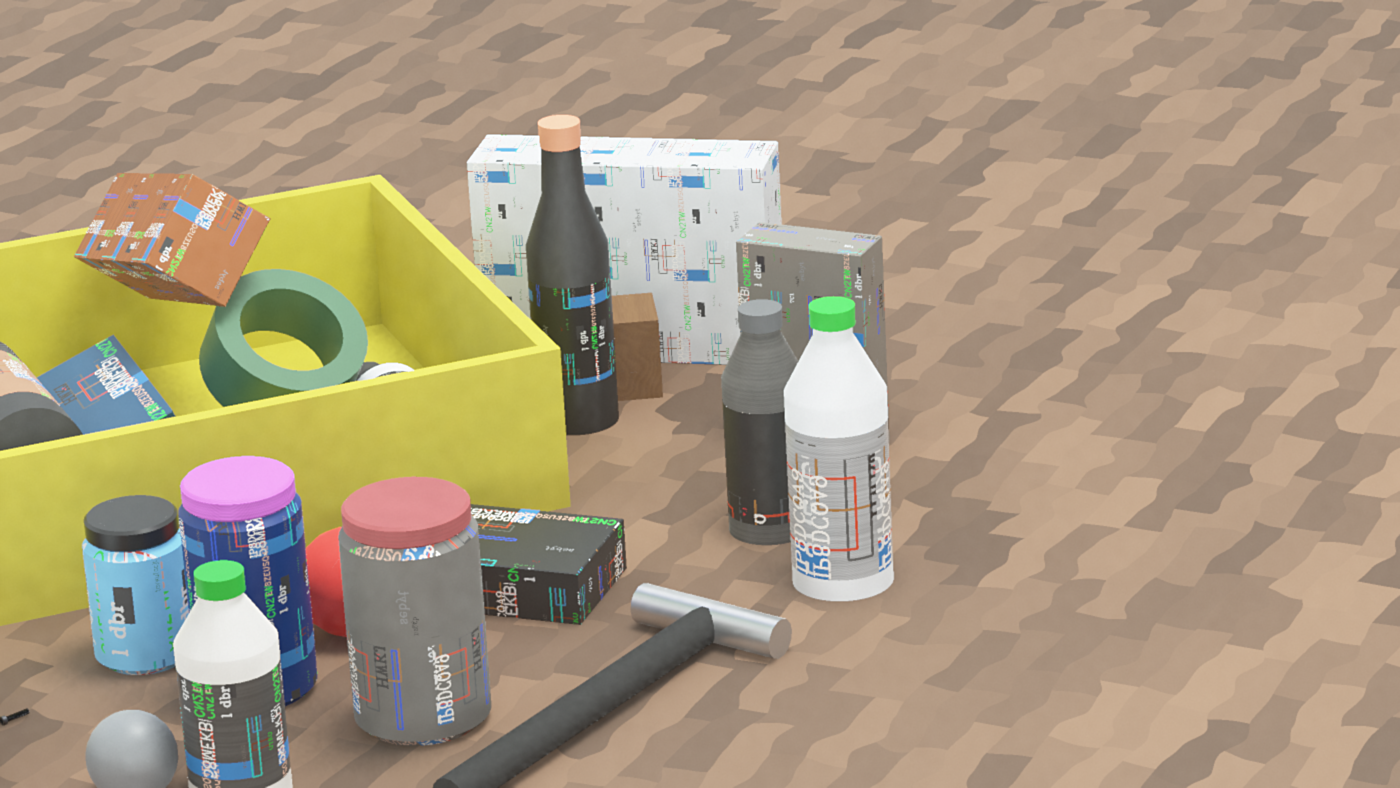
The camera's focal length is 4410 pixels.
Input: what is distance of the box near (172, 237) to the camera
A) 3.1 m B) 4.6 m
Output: A) 3.1 m
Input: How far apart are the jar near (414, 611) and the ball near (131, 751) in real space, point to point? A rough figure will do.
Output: 0.2 m
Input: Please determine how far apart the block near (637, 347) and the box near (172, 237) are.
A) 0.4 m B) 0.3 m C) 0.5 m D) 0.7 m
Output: A) 0.4 m
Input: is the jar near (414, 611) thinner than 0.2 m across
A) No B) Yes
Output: B) Yes
